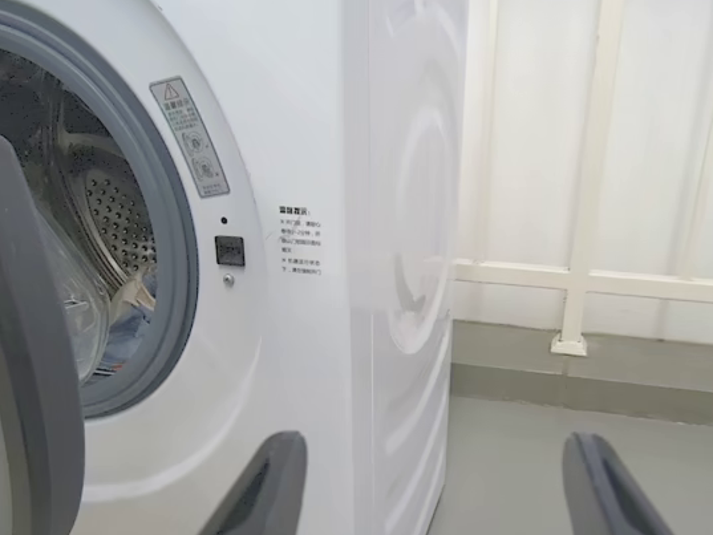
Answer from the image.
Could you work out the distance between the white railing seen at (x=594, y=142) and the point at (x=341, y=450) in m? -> 0.873
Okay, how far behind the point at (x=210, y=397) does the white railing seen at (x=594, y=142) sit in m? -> 0.635
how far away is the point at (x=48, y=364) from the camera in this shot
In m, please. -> 0.309
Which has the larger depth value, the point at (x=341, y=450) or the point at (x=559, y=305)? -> point at (x=559, y=305)
